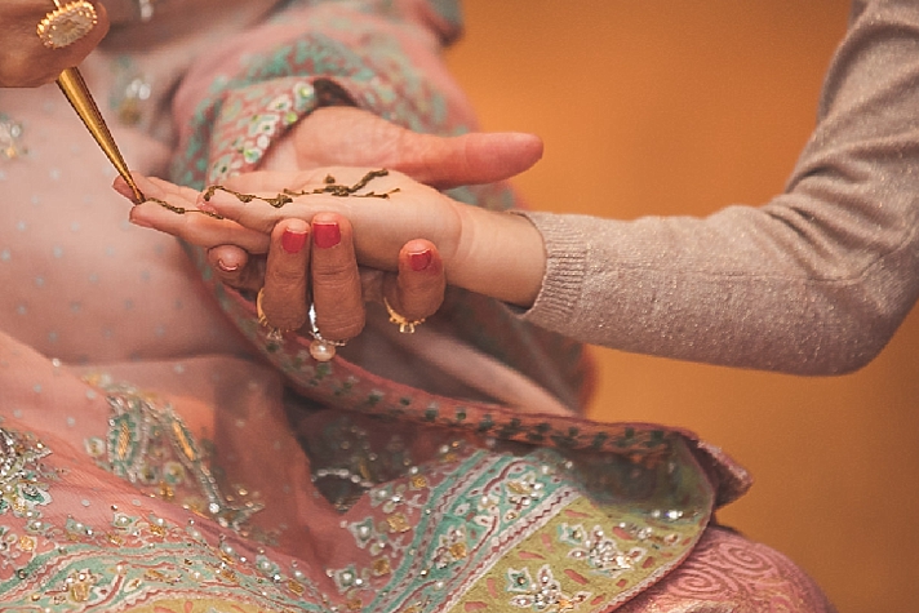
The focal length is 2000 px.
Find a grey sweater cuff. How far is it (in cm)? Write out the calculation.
Position in the image: (556, 271)
Edges: (556, 329), (558, 214)
Size in the image = √((558 − 556)² + (329 − 214)²) = 115 px
Actual size ≈ 3.9 cm
Distance = focal length × actual size ÷ size in the image = 2000 × 3.9 ÷ 115 = 67.8 cm
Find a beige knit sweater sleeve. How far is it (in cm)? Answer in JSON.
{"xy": [834, 191], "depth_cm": 70.0}
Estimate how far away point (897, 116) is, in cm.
69.6
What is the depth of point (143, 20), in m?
0.793
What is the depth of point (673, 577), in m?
0.652
